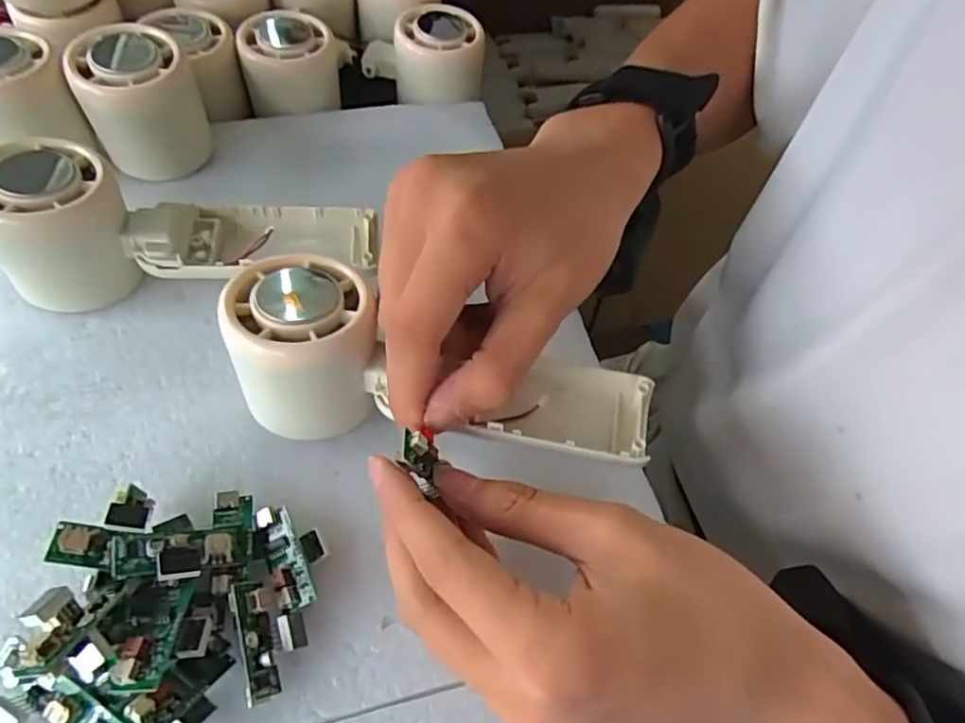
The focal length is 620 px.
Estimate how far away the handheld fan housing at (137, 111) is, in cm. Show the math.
Edges: (101, 26), (184, 178)
Actual size ≈ 8.9 cm
Size in the image = sqrt((184 - 101)^2 + (178 - 26)^2) = 173 px
Depth = focal length * actual size / size in the image = 620 * 8.9 / 173 = 31.9 cm
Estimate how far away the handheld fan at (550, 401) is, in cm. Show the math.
Edges: (227, 352), (653, 385)
Actual size ≈ 17.1 cm
Size in the image = sqrt((653 - 227)^2 + (385 - 352)^2) = 427 px
Depth = focal length * actual size / size in the image = 620 * 17.1 / 427 = 24.8 cm
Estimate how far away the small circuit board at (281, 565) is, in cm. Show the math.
Edges: (266, 506), (304, 608)
Actual size ≈ 4.0 cm
Size in the image = sqrt((304 - 266)^2 + (608 - 506)^2) = 109 px
Depth = focal length * actual size / size in the image = 620 * 4.0 / 109 = 22.8 cm
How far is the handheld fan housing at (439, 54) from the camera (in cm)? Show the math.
Edges: (439, 4), (439, 104)
Actual size ≈ 6.4 cm
Size in the image = 104 - 4 = 100 px
Depth = focal length * actual size / size in the image = 620 * 6.4 / 100 = 39.7 cm
